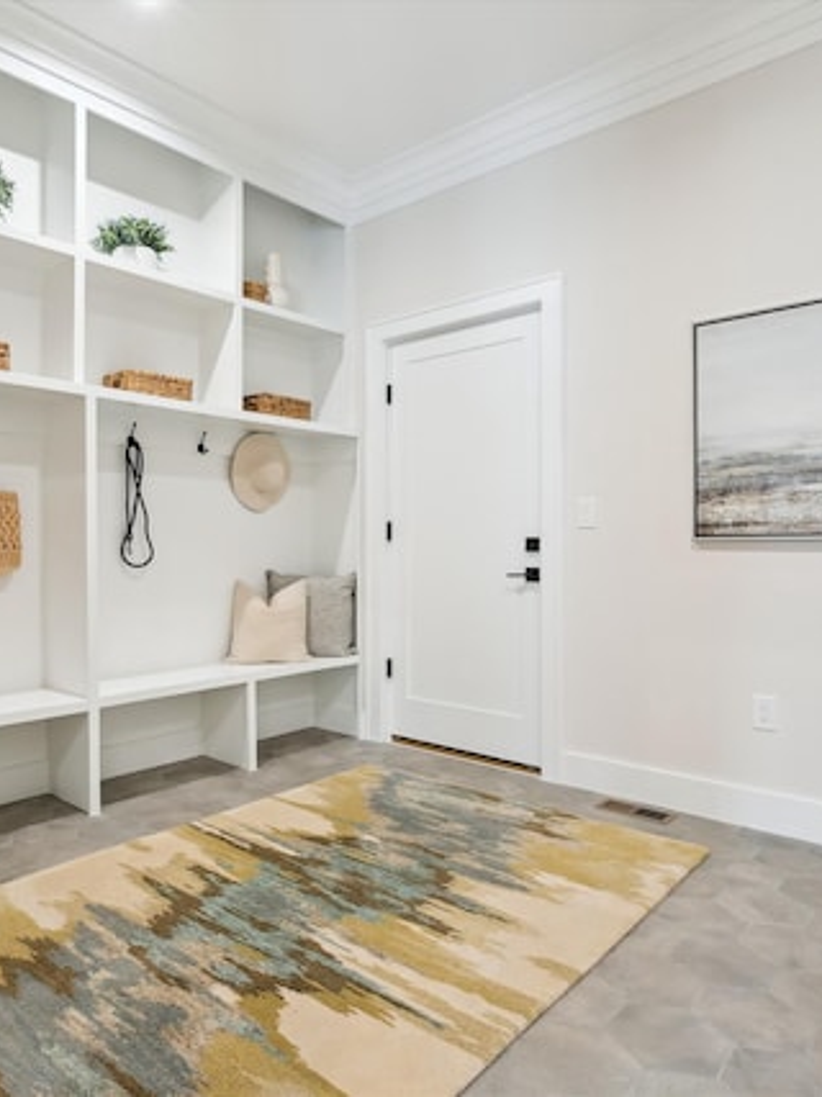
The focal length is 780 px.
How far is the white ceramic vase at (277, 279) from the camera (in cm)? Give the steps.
Edges: (274, 252), (280, 307)
Actual span: about 27.5 cm
Span in the image = sqrt((280 - 274)^2 + (307 - 252)^2) = 55 px
Depth = focal length * actual span / span in the image = 780 * 27.5 / 55 = 390.0 cm
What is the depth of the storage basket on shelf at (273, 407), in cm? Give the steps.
Edges: (242, 399), (312, 410)
Actual span: about 34.5 cm
Span in the image = sqrt((312 - 242)^2 + (410 - 399)^2) = 71 px
Depth = focal length * actual span / span in the image = 780 * 34.5 / 71 = 379.0 cm
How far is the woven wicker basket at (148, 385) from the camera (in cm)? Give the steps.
Edges: (104, 375), (193, 391)
Actual span: about 37.9 cm
Span in the image = sqrt((193 - 104)^2 + (391 - 375)^2) = 90 px
Depth = focal length * actual span / span in the image = 780 * 37.9 / 90 = 328.5 cm
